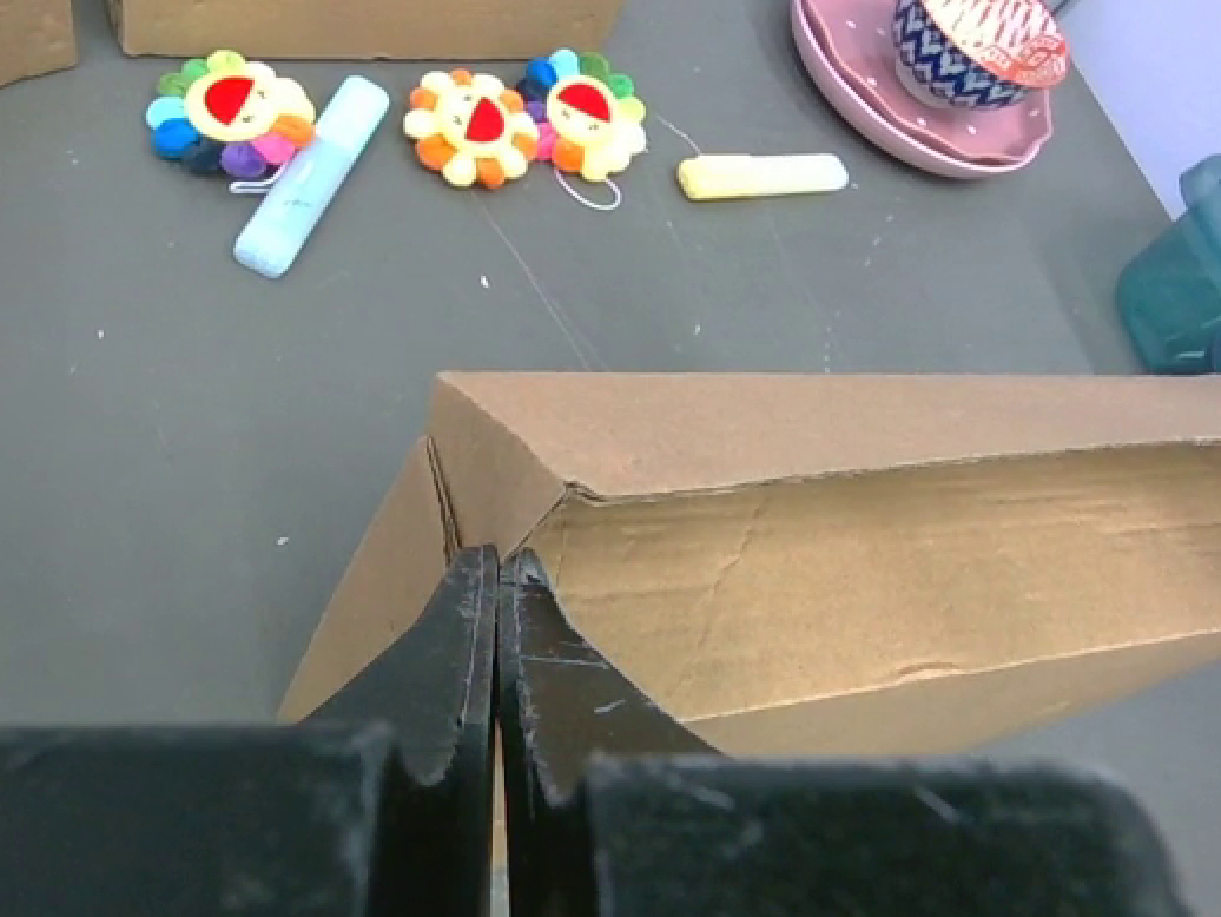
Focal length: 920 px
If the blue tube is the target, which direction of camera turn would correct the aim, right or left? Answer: left
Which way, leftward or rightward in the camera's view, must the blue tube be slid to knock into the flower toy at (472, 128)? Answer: rightward
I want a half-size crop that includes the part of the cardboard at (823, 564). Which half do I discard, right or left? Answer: left
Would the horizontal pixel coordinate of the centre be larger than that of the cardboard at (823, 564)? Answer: no
